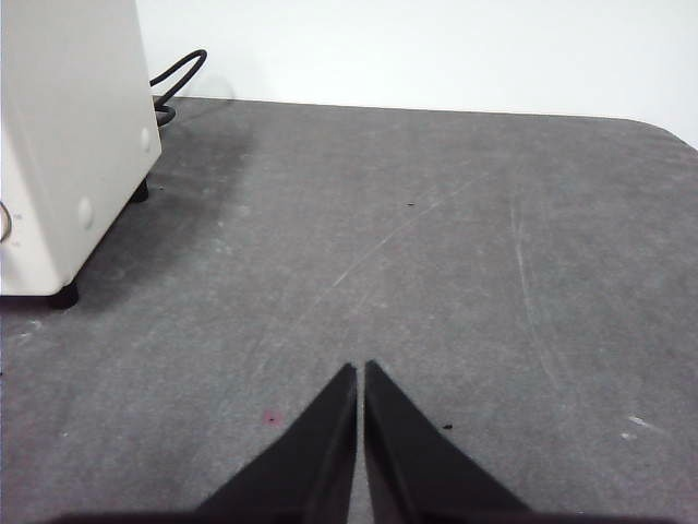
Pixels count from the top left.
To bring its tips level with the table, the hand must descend 11.6 centimetres.
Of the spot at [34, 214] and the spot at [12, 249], the spot at [34, 214] is higher.
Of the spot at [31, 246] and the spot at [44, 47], the spot at [44, 47] is higher.
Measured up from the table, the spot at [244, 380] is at 0.0 centimetres.
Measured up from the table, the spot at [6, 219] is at 7.8 centimetres.
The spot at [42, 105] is 12.5 centimetres above the table.
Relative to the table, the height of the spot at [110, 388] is 0.0 centimetres.
